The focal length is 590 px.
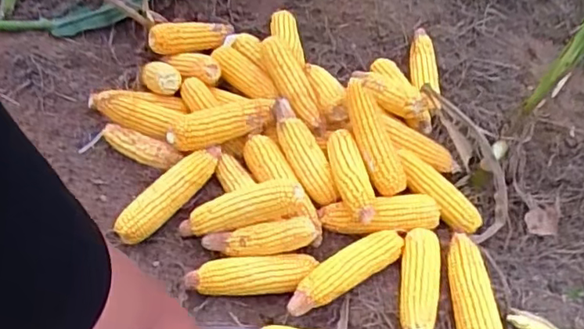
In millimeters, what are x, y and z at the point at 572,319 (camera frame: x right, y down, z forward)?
(426, 235, 890)

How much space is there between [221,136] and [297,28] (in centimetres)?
35.5

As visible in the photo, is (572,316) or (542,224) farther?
(542,224)

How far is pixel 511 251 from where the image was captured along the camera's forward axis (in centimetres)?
96.7

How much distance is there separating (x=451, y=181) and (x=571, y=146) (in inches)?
10.78

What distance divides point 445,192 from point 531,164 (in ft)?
0.71

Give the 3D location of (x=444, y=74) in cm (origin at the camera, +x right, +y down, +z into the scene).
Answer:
(31.0, -18.3, 119.3)

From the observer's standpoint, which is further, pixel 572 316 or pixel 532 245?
pixel 532 245

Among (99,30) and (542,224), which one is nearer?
(542,224)

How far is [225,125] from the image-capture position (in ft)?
3.37

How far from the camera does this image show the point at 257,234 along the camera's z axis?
902 mm

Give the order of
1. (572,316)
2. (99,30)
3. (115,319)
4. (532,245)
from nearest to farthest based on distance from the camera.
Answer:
1. (115,319)
2. (572,316)
3. (532,245)
4. (99,30)

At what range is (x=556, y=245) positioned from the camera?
100.4cm

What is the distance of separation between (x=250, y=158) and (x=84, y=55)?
1.593 feet

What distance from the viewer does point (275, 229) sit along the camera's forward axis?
0.90 m

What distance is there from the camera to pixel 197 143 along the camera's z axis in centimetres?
101.8

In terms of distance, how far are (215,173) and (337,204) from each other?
0.710 feet

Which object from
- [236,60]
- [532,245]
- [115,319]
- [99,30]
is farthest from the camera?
[99,30]

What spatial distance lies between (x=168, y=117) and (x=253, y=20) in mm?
403

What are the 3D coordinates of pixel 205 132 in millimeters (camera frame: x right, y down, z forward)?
(-151, -55, 1019)

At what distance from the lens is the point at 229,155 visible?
1.03 metres

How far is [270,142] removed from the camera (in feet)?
3.35

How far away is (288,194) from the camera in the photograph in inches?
34.27
